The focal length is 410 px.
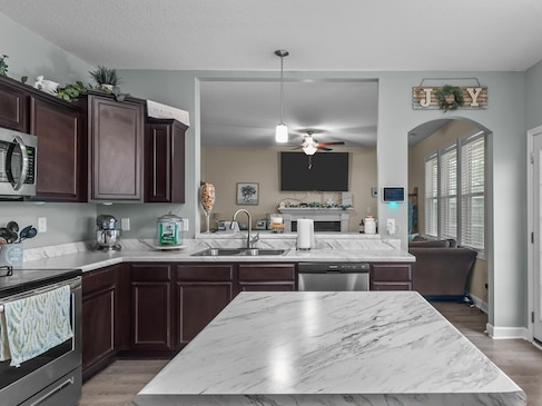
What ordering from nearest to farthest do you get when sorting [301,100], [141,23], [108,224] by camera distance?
[141,23], [108,224], [301,100]

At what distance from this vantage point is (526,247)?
3.81 meters

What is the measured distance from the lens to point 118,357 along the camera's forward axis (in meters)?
3.48

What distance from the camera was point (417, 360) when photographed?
0.99 m

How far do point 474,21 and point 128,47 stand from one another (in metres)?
2.75

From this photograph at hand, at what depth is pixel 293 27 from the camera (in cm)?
310

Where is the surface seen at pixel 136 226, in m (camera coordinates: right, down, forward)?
(-1.31, 0.23, 4.02)

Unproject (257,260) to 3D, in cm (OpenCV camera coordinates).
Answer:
(-11, 49, 344)

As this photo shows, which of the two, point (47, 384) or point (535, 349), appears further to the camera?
point (535, 349)

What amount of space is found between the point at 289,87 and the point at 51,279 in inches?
135

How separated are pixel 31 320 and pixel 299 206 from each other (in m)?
7.20

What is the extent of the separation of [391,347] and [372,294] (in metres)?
0.72

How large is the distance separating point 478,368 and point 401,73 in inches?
140

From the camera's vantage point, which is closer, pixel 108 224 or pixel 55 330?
pixel 55 330

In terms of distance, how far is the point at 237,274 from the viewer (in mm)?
3454

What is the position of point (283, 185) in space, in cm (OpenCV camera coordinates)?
(28, -40, 915)

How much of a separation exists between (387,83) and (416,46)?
2.01 feet

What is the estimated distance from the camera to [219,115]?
628cm

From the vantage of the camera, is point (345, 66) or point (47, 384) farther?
point (345, 66)

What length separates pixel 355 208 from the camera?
9194mm

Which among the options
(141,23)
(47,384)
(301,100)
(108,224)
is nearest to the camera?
(47,384)

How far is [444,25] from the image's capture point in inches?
119

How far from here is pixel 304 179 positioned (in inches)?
357
